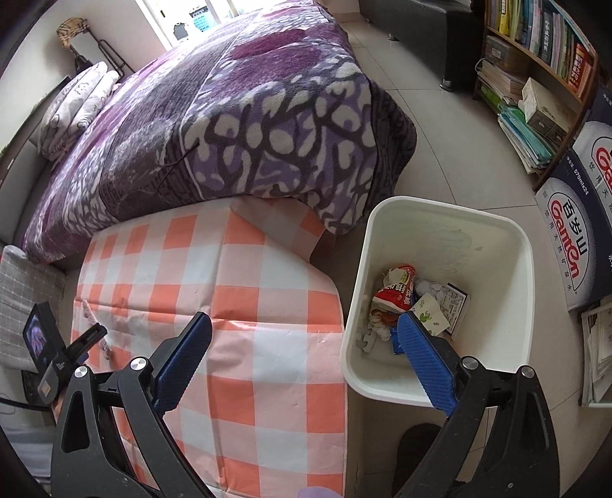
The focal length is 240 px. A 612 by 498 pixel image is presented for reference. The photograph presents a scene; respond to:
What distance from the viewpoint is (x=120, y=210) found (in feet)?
1.226

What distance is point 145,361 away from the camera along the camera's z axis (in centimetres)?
6.5

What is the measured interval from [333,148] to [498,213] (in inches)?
20.49

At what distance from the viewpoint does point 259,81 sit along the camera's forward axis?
0.920ft

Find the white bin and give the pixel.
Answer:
(524, 245)

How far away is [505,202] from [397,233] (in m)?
0.473

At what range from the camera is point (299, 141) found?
274 millimetres

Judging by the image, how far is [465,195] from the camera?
20.03 inches

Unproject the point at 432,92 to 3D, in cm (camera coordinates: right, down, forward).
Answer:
(50.6, -63.3, 69.0)

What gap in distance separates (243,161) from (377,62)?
106.8 centimetres

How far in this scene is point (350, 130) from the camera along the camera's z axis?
0.265 metres

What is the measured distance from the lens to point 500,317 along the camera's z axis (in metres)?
0.231

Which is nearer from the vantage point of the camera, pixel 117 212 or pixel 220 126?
pixel 220 126

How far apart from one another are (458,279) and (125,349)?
0.589 meters

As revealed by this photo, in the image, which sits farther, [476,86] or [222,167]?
[476,86]

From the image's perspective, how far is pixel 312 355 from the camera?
222mm

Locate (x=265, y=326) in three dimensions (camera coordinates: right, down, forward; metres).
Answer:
(-0.045, 0.084, 0.247)
